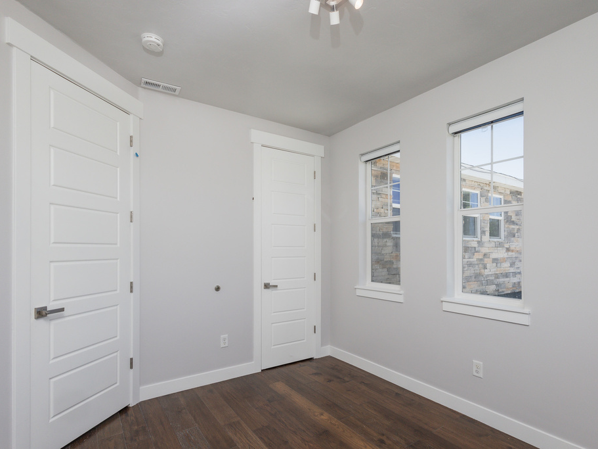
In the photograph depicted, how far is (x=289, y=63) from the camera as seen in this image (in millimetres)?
2682

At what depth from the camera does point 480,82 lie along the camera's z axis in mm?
2644

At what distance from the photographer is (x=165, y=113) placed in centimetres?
325

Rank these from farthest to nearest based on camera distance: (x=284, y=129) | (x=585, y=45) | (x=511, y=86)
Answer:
1. (x=284, y=129)
2. (x=511, y=86)
3. (x=585, y=45)

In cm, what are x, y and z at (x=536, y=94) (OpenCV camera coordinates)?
(167, -91, 228)

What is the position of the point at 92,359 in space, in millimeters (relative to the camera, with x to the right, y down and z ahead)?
(-1539, 1011, 2581)

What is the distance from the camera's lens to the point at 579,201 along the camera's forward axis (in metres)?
2.06

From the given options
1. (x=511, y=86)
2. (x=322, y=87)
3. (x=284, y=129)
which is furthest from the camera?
(x=284, y=129)

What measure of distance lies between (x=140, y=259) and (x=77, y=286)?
0.63 meters

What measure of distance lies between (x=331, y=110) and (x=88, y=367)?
3137 mm

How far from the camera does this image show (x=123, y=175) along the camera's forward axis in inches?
114

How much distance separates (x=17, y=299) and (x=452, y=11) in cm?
315

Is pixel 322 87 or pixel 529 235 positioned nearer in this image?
pixel 529 235

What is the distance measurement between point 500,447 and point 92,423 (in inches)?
114

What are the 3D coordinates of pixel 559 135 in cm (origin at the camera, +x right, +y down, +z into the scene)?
(175, -59, 217)

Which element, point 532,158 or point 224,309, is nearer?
point 532,158

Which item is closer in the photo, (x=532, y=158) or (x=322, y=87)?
(x=532, y=158)

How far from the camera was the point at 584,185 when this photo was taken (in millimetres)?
2042

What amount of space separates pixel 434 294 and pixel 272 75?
2.39 metres

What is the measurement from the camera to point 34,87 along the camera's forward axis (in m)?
2.19

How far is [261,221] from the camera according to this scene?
12.4 ft

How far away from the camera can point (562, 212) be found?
2.14 m

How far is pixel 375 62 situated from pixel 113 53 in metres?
2.00
